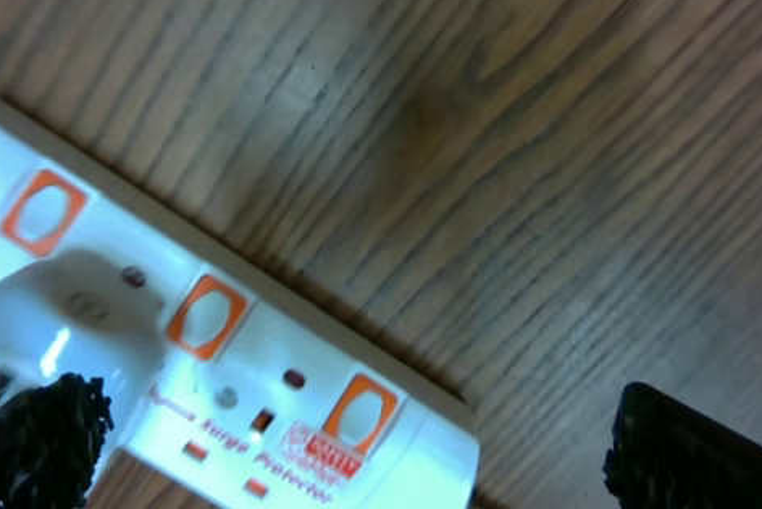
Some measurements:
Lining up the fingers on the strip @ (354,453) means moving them 0.3 centimeters to the left and 5.8 centimeters down.
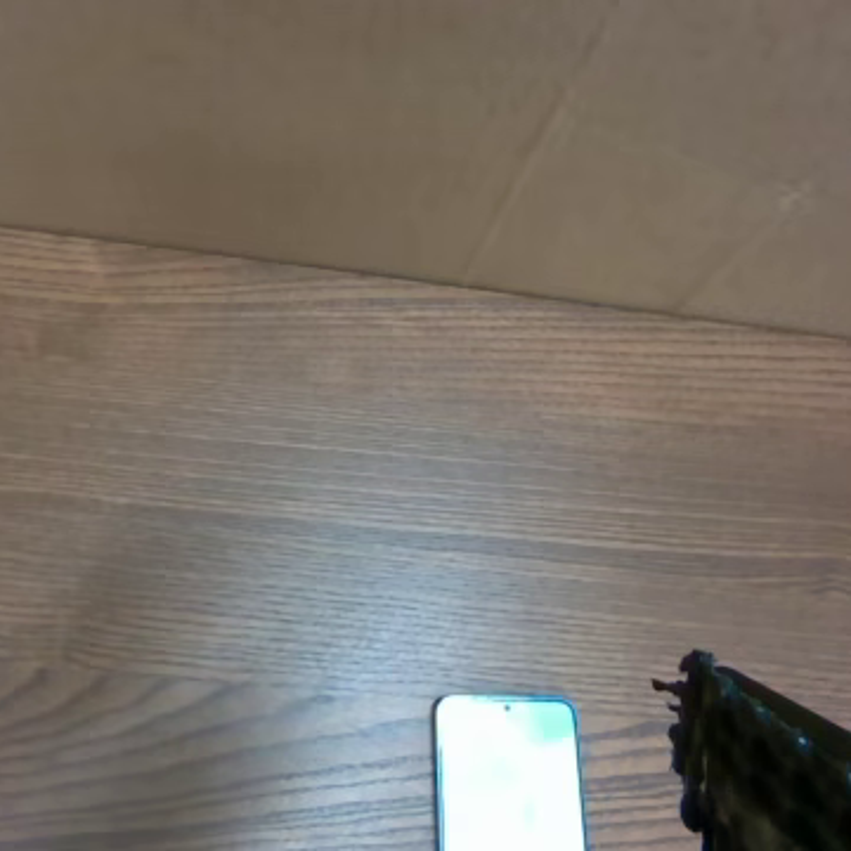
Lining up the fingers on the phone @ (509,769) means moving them 9.7 centimeters to the right and 25.7 centimeters down.
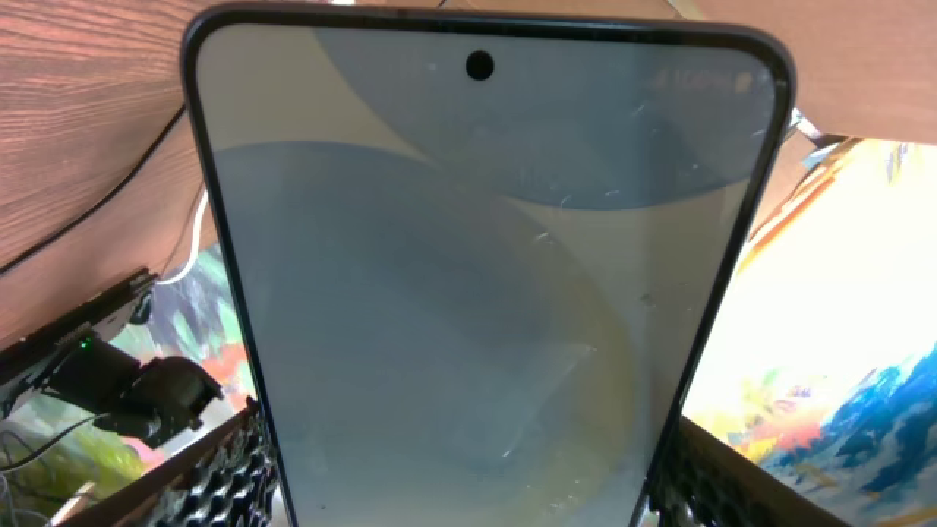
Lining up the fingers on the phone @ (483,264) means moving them 0.3 centimeters to the right and 3.9 centimeters up.
